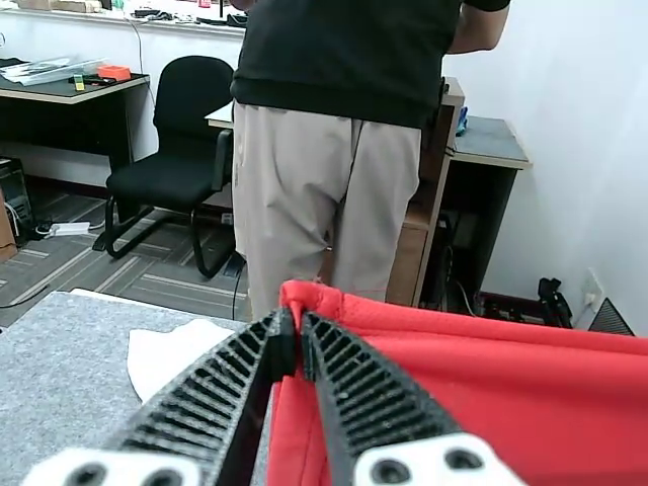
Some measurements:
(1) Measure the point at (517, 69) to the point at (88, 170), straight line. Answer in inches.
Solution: Close to 80.4 inches.
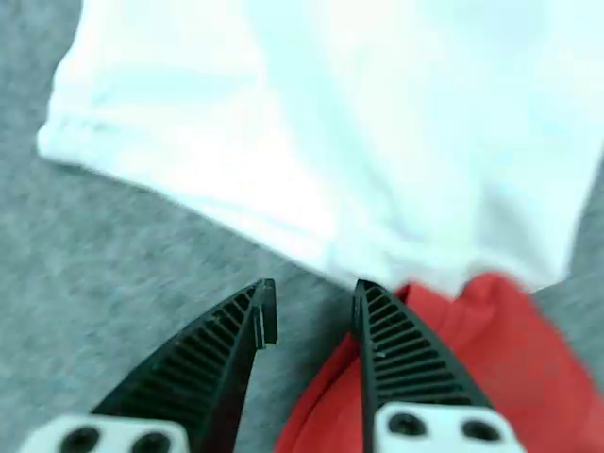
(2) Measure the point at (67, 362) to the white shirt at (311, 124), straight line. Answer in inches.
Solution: Close to 4.3 inches.
